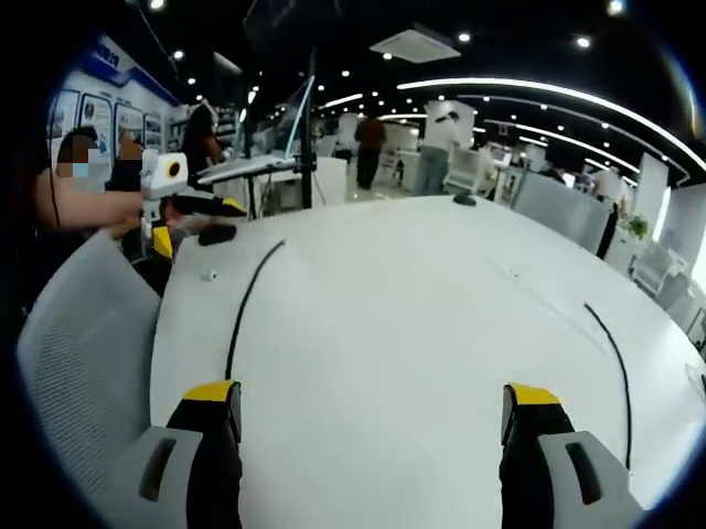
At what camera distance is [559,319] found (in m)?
0.282

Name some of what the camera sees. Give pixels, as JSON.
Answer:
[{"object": "grey mesh chair", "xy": [83, 332]}]

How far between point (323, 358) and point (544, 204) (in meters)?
1.071

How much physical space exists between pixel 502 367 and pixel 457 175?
3.314m

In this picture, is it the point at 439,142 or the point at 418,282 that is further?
the point at 439,142

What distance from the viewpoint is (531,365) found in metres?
0.216

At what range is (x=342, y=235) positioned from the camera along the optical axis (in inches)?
19.63

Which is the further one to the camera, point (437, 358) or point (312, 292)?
point (312, 292)

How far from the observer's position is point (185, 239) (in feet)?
1.565

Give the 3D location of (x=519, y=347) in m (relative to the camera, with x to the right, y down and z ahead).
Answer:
(0.205, 0.097, 0.242)

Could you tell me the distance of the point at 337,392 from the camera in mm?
199

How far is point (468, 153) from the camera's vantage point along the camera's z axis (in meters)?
2.647

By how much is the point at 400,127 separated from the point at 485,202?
527.8 cm

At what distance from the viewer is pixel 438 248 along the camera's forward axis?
0.471 meters

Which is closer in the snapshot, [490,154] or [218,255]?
[218,255]

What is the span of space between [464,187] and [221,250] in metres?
3.160

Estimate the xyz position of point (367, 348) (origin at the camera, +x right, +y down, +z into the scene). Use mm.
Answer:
(7, 83, 248)

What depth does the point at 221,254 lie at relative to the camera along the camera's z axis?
41.4 cm
